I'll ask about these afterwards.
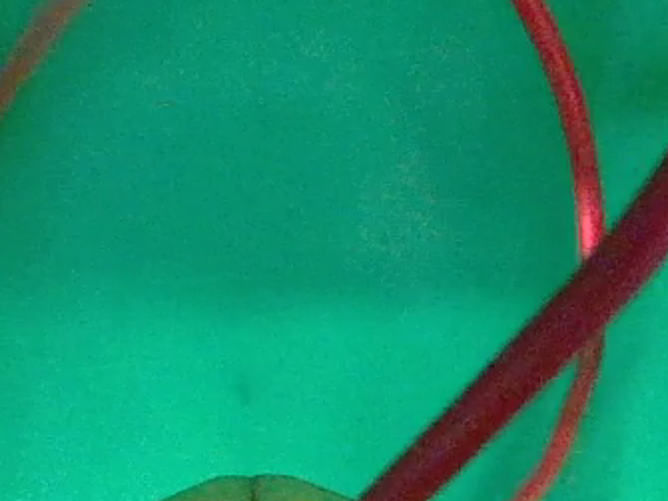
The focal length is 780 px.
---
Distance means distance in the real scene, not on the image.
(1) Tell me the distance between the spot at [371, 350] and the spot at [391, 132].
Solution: 34 millimeters.
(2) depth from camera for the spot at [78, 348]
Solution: 120 millimeters.
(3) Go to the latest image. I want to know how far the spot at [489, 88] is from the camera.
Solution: 123 millimeters.
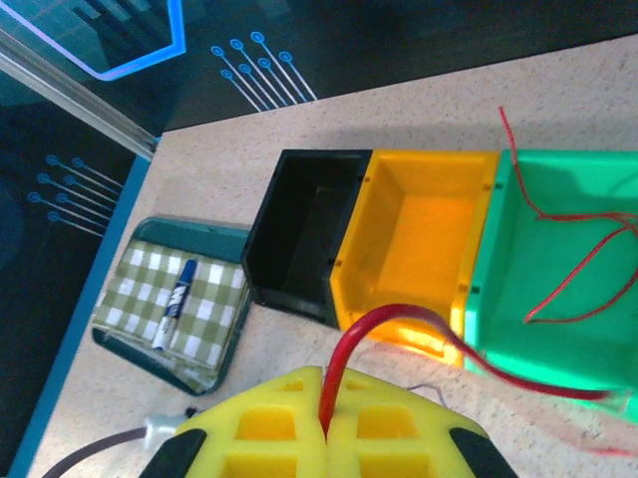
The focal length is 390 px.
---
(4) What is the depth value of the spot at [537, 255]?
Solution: 350 millimeters.
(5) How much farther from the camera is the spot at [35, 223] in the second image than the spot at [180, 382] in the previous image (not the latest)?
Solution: 539 millimeters.
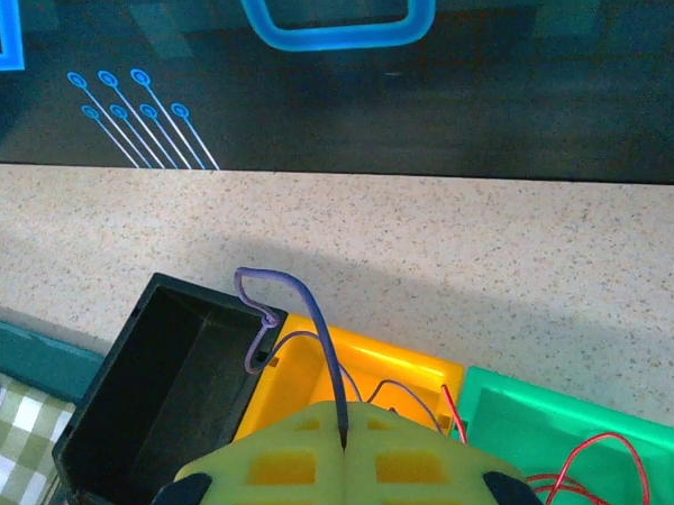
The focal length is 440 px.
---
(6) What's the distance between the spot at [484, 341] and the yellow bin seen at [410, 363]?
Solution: 101 millimeters.
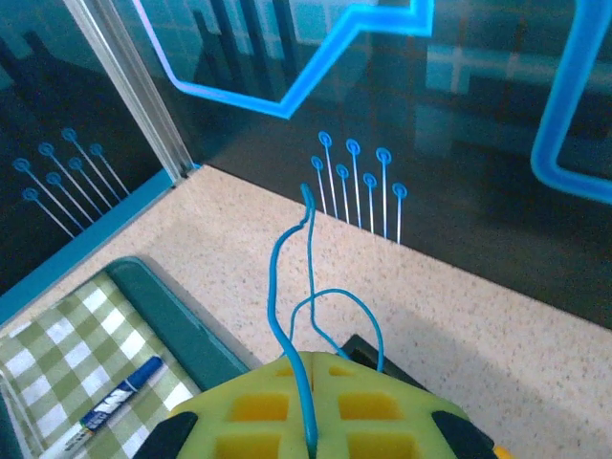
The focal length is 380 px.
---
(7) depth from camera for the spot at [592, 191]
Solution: 273 millimeters.
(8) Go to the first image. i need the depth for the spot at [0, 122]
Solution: 115 millimeters.
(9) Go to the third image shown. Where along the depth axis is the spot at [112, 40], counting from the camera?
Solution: 365 millimeters.
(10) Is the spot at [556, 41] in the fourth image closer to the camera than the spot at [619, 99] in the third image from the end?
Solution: Yep.
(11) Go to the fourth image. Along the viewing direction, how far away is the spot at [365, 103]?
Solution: 348 millimeters.
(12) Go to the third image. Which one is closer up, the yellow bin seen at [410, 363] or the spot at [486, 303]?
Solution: The yellow bin seen at [410, 363].
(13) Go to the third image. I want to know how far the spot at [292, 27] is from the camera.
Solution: 319 millimeters.
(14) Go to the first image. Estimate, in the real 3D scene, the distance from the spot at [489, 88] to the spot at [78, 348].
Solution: 76 millimeters.
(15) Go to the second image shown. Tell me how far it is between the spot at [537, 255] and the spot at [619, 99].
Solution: 175 millimeters.
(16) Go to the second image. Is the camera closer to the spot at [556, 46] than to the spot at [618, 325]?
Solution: Nope.
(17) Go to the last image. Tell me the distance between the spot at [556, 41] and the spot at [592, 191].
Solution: 114 millimeters.
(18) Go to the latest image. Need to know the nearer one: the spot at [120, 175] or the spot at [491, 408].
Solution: The spot at [491, 408].
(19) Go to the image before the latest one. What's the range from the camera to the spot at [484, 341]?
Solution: 338 millimeters.
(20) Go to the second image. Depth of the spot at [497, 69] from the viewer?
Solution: 449 millimeters.
